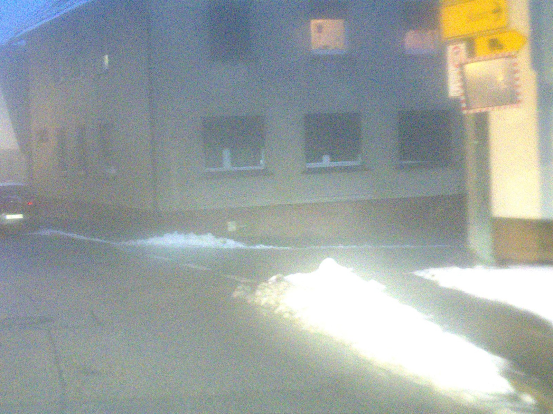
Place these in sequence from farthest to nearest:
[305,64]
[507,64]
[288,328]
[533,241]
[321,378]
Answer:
[305,64] → [533,241] → [507,64] → [288,328] → [321,378]

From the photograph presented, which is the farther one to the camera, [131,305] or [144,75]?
[144,75]

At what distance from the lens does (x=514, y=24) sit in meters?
15.1

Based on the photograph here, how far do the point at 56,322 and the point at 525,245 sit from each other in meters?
7.18

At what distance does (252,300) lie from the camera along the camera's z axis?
15428 millimetres

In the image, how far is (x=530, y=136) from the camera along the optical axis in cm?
1695

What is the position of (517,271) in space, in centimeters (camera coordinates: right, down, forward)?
(310, 83, 1521)

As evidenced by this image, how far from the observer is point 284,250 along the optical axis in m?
28.6

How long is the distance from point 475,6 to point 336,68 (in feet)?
51.7

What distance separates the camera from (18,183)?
35429 millimetres

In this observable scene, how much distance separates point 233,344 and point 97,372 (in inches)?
68.6

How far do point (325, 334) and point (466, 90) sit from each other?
535 cm

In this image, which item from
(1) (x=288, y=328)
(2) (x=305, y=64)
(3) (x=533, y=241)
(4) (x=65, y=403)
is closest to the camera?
(4) (x=65, y=403)

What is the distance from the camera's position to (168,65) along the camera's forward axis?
29.9m

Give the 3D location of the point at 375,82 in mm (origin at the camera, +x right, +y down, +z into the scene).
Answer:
(2703, -3366, 32195)

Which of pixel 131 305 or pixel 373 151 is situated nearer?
pixel 131 305

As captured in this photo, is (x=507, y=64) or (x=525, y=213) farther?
(x=525, y=213)

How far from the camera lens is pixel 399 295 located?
14007 mm

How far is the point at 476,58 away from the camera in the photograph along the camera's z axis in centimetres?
1552

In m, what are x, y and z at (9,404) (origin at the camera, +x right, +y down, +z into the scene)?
(-1.89, 1.39, 8.38)

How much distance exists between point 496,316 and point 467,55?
5360mm

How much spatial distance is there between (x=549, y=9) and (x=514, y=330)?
22.2 ft

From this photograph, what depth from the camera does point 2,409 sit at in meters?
8.31
